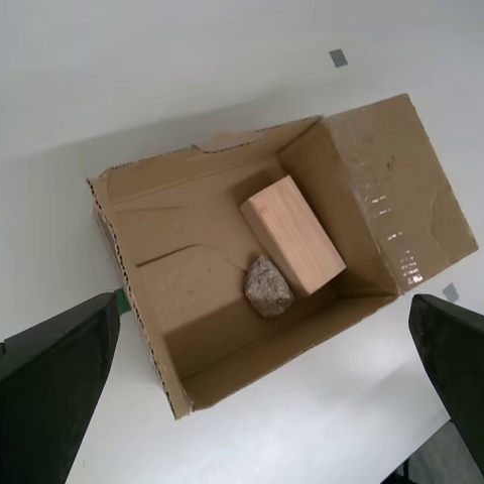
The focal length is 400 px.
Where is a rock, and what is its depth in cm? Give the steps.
Location: (269, 292)
Opposite edges: (250, 267), (284, 311)
Span in the image = √((284 − 250)² + (311 − 267)²) = 56 px
Physical span ≈ 6.1 cm
Depth = focal length × physical span ÷ span in the image = 400 × 6.1 ÷ 56 = 43.6 cm
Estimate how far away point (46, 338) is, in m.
0.076
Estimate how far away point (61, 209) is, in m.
0.399
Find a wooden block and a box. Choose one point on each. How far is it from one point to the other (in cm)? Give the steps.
Wooden block: pixel (280, 217), depth ≈ 43.4 cm
Box: pixel (363, 165), depth ≈ 38.4 cm
Gap across the image ≈ 8.7 cm
Depth gap = 43.4 − 38.4 = 5.0 cm
Straight-line distance = √(gap across the image² + depth gap²) = √(8.7² + 5.0²) = 10.0 cm
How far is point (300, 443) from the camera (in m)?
0.448
